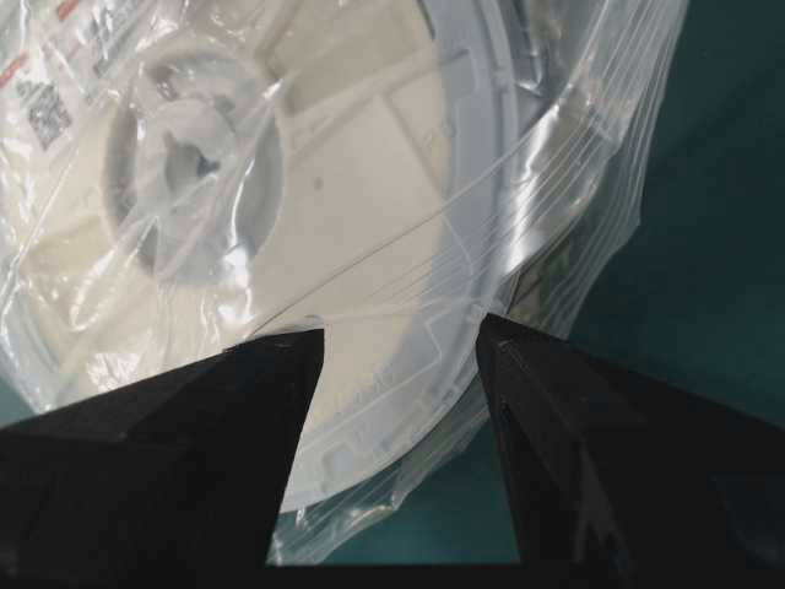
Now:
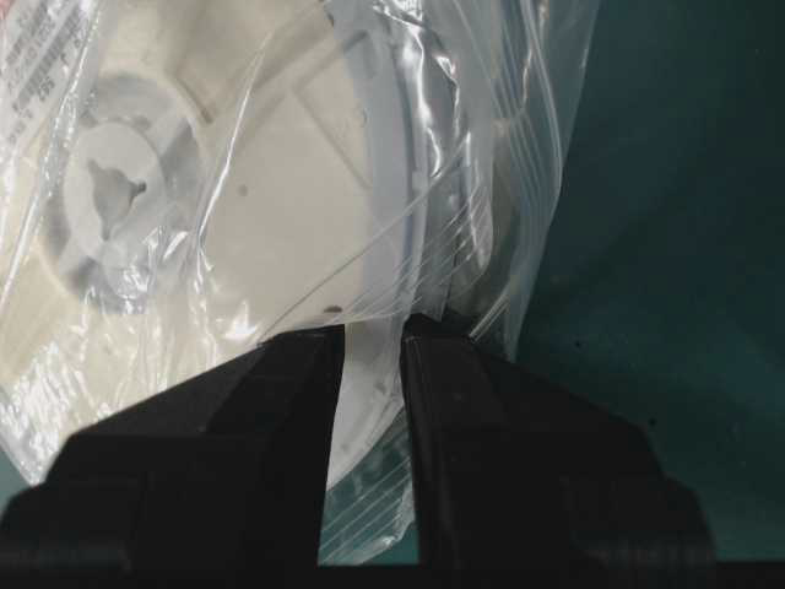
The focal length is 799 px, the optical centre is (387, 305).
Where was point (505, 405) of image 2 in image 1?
on the gripper
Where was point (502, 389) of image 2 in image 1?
on the gripper
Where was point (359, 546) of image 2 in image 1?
[359, 508]
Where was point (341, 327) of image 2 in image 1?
moved
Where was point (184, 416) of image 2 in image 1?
on the gripper
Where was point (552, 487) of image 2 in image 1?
on the gripper
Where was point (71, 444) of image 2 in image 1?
on the gripper
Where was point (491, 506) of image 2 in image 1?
on the gripper
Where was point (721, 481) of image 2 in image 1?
on the gripper
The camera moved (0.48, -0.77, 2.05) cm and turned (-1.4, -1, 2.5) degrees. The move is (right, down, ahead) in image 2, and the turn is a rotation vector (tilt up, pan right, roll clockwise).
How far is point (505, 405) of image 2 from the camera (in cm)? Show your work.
Match in image 1: it moves with the camera, so can't triangulate
Depth: about 10.0 cm
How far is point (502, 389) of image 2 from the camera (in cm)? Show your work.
Match in image 1: it moves with the camera, so can't triangulate
Depth: about 10.7 cm
